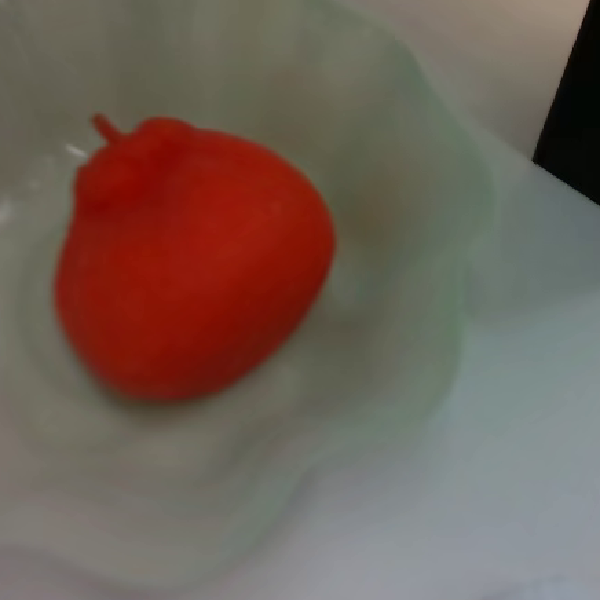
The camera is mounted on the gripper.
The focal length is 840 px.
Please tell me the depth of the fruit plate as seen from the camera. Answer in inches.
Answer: 11.2
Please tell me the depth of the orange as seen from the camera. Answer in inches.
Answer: 9.3
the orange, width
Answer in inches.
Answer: 3.0
